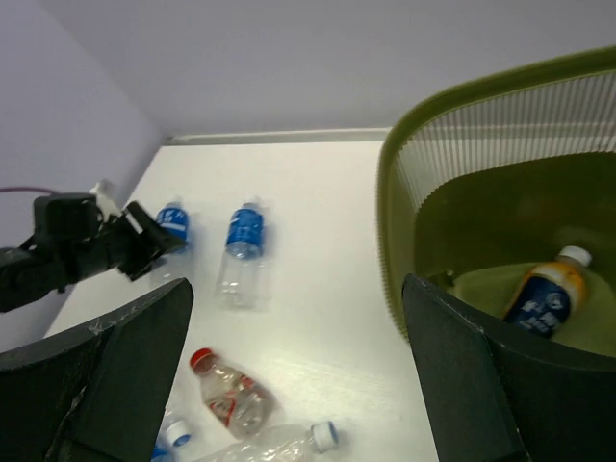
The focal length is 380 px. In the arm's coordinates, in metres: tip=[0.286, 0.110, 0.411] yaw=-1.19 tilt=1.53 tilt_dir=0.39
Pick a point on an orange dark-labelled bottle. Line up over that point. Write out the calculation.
Orange dark-labelled bottle: at (544, 294)
Spot straight below the gripper: (425, 439)
Offset right in the picture ≈ 0.161 m
Offset up in the picture ≈ 0.123 m
Picture right, in the arm's axes = (cos(yaw), sin(yaw)) = (cos(-1.19), sin(-1.19)) = (0.372, -0.928)
Picture up, in the arm's axes = (-sin(yaw), cos(yaw)) = (0.928, 0.372)
Move = offset right * picture right + offset up * picture up = 0.161 * (0.372, -0.928) + 0.123 * (0.928, 0.372) = (0.174, -0.104) m
Target = tip + move = (0.286, 0.110) + (0.174, -0.104) = (0.460, 0.006) m
Length of the move = sqrt(0.174^2 + (-0.104)^2) = 0.203 m
Already lined up (within 0.02 m)? 0.203 >= 0.02, so no
